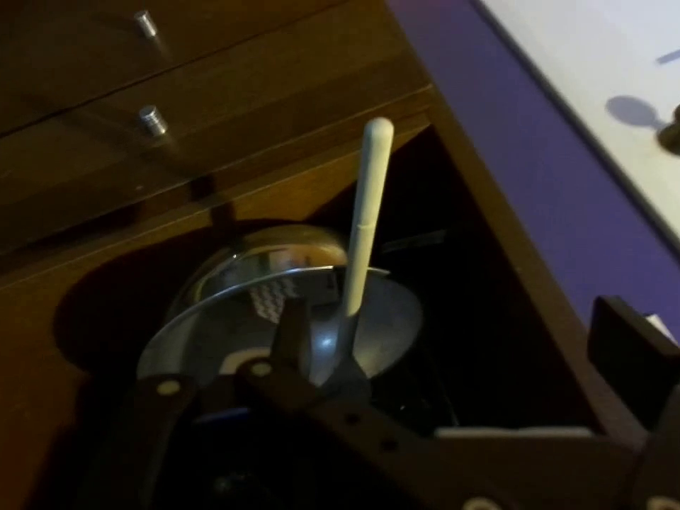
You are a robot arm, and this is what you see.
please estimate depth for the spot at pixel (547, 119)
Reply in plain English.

I'd say 82.1 centimetres.

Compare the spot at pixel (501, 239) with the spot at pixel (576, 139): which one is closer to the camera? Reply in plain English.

The closer one is the spot at pixel (501, 239).

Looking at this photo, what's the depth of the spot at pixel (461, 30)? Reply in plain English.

98.4 centimetres or so.

